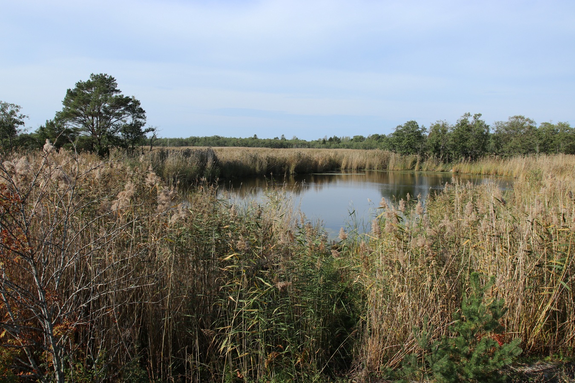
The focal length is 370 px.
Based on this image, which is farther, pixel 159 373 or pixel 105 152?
pixel 105 152

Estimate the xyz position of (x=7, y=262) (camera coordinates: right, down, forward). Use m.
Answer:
(-1.67, 0.42, 2.21)

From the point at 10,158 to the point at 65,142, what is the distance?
13.9 meters

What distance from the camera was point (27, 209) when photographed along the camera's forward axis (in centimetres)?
346

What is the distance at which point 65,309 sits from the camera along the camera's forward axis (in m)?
2.43

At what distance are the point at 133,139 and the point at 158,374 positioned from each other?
18.7 metres

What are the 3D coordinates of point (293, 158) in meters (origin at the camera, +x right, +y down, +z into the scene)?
(0.40, -2.28, 25.48)

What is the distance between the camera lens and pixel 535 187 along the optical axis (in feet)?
33.2

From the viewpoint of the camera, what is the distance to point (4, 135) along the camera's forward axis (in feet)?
51.4

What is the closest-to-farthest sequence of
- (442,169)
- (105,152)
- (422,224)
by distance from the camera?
(422,224) < (105,152) < (442,169)

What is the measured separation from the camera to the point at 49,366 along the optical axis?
92.6 inches

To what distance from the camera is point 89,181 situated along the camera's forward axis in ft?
14.9

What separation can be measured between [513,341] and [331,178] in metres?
20.5

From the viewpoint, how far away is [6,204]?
5.63 ft

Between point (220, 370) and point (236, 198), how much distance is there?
254 inches

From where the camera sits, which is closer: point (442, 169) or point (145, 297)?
point (145, 297)

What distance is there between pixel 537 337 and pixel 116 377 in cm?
329

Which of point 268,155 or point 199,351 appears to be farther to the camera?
point 268,155

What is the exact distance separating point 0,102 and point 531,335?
20.2m

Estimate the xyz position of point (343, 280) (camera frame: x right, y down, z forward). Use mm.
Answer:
(647, 1039, 4305)

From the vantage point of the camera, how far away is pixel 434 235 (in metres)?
3.31

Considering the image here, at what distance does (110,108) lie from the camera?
19.3m

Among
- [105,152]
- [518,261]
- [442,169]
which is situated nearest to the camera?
[518,261]
